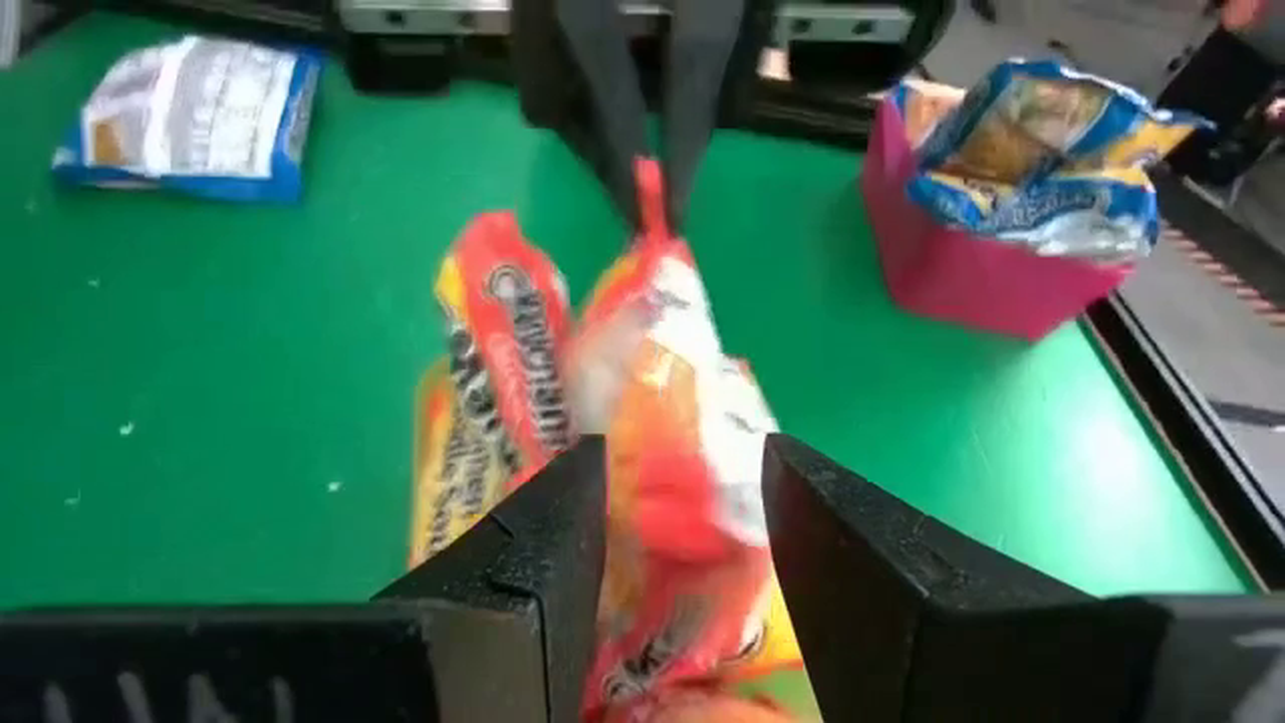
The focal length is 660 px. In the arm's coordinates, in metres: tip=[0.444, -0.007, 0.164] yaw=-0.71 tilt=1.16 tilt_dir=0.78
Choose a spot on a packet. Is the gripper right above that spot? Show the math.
Packet: at (663, 352)
Spot straight below the gripper: (702, 467)
Gap right in the image ≈ -0.008 m
Gap up in the image ≈ 0.018 m
Image right, in the arm's axes = (cos(yaw), sin(yaw)) = (cos(-0.71), sin(-0.71)) = (0.758, -0.652)
Image up, in the arm's axes = (-sin(yaw), cos(yaw)) = (0.652, 0.758)
Move = gap right × image right + gap up × image up = -0.008 × (0.758, -0.652) + 0.018 × (0.652, 0.758) = (0.006, 0.019) m
New position = tip + move = (0.444, -0.007) + (0.006, 0.019) = (0.450, 0.012) m
Length of the move = √(0.006² + 0.019²) = 0.01992 m
Lined up (within 0.02 m)? 0.01992 < 0.02, so yes
